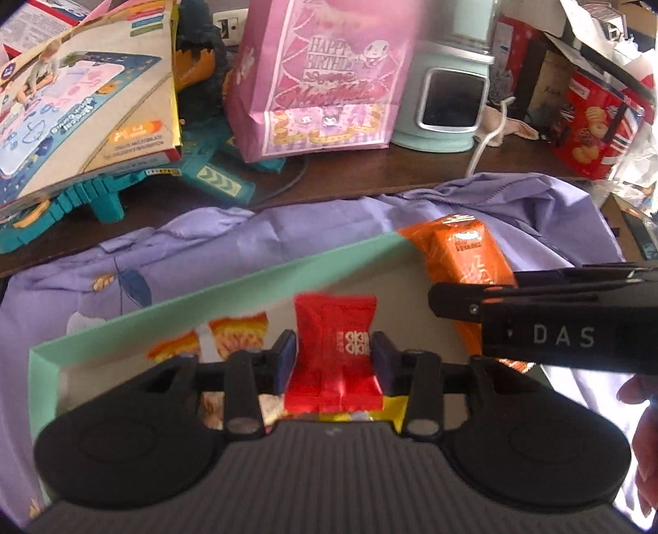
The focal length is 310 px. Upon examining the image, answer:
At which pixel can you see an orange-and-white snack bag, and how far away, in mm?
(230, 335), 174 mm

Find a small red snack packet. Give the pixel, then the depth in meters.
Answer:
[334,349], 0.140 meters

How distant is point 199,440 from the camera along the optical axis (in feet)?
0.169

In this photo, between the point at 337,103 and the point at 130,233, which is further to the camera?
the point at 337,103

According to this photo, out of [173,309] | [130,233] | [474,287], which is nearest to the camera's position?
[474,287]

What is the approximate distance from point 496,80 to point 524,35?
0.156 m

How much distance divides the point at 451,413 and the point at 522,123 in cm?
62.0

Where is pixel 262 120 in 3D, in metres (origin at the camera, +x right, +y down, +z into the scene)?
(-0.073, -0.150, 0.288)

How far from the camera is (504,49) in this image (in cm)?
51.5

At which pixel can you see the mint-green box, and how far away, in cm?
(230,290), 21.3 cm

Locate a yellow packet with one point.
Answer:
[391, 407]

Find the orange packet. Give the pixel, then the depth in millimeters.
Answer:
(465, 255), 165 millimeters

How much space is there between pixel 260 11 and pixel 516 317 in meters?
0.302

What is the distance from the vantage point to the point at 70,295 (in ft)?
0.781

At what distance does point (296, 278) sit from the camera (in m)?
0.239

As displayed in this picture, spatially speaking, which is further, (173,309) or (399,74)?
(399,74)

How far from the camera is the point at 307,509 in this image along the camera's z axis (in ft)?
0.126

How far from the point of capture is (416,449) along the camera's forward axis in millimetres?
53

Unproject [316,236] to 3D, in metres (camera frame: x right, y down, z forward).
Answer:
(-0.016, -0.027, 0.306)

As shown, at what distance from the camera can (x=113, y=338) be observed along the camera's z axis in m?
0.190

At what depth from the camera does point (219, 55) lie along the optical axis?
33.7 centimetres

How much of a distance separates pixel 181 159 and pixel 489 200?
38.0 cm
